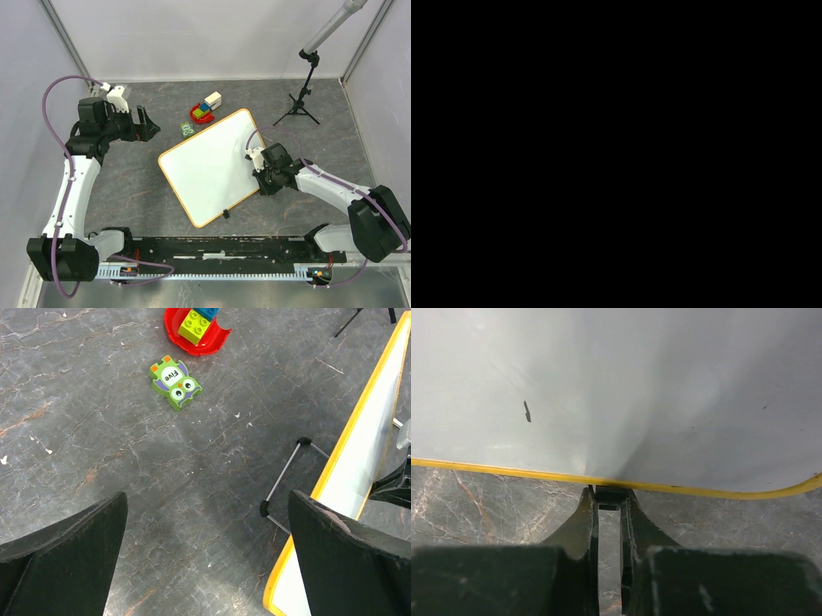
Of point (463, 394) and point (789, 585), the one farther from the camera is point (463, 394).
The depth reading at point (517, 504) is 174 mm.
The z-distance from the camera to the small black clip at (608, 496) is 145 mm.
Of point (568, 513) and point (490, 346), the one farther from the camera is point (568, 513).
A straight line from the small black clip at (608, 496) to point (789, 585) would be 116 mm long.
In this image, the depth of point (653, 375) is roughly 133 mm.
